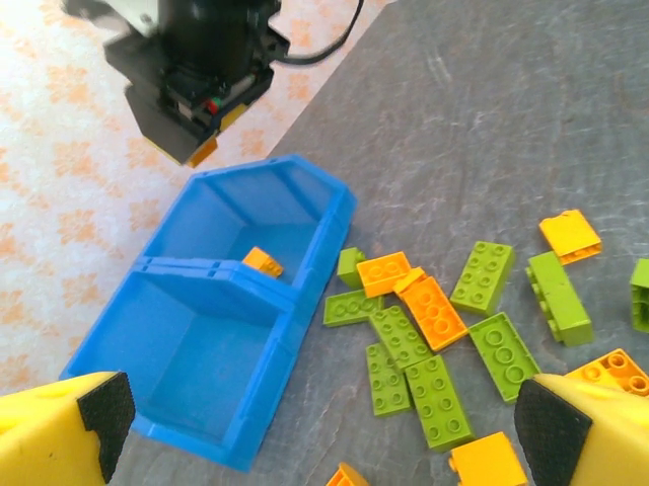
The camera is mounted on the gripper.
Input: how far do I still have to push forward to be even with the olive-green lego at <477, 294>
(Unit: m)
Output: 0.212
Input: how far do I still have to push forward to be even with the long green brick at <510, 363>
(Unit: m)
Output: 0.161
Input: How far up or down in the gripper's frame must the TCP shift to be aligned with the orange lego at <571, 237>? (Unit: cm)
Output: 6.3 down
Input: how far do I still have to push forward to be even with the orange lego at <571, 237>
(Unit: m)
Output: 0.225
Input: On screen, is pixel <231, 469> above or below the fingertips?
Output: below
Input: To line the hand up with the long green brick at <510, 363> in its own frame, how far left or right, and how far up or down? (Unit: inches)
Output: 5.5 right and 5.5 down
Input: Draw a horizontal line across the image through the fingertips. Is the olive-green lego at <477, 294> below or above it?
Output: above
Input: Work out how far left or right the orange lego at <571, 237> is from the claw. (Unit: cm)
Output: 19.9 right
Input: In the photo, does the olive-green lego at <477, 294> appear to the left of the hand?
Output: nope
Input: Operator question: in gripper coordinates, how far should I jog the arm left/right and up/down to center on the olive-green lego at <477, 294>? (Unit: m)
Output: 0.126 right and 0.109 down
